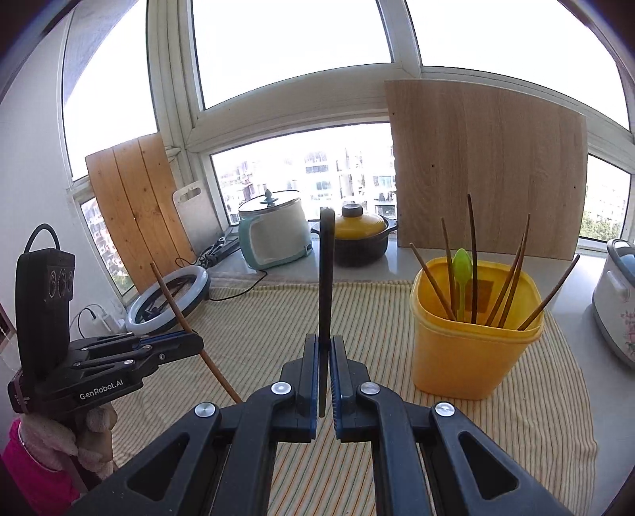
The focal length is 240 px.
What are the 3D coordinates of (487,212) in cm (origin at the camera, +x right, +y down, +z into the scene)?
(39.8, -15.0, 46.6)

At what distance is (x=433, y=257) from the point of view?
0.532m

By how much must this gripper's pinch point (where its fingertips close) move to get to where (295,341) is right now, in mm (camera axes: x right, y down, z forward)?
(-41, 70, 254)

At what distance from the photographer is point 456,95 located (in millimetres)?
355

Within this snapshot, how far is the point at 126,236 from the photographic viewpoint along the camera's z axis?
49.6cm

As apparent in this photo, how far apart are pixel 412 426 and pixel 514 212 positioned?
60.9 centimetres

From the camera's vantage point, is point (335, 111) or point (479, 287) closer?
point (479, 287)

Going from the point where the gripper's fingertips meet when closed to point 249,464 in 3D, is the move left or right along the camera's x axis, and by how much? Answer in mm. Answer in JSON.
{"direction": "left", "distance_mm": 19}

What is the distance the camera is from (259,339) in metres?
0.397

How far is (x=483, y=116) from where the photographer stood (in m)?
0.355

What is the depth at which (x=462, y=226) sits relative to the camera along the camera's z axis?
0.509m

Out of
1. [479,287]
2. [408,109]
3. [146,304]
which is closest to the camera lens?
[479,287]

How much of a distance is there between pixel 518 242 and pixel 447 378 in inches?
18.76

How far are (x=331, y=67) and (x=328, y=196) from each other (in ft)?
1.261

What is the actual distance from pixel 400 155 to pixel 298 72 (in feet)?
1.156

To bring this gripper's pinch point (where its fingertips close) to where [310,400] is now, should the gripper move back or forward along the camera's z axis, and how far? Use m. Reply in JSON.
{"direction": "back", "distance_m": 0.054}

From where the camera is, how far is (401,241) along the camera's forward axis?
0.586 m

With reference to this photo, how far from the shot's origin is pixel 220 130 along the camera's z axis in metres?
0.596

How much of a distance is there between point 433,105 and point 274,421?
58.6cm

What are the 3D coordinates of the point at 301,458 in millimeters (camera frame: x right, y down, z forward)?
(-21, 210, 223)

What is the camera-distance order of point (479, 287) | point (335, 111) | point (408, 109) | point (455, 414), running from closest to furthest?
1. point (455, 414)
2. point (479, 287)
3. point (408, 109)
4. point (335, 111)

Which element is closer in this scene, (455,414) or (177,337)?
(455,414)

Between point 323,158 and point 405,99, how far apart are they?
0.979 feet

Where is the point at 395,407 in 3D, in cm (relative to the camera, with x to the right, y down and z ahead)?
(2.4, 4.3, 6.8)

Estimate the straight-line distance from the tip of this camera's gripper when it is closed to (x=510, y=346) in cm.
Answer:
17.2

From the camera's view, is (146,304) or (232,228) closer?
(146,304)

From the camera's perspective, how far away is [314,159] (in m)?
0.648
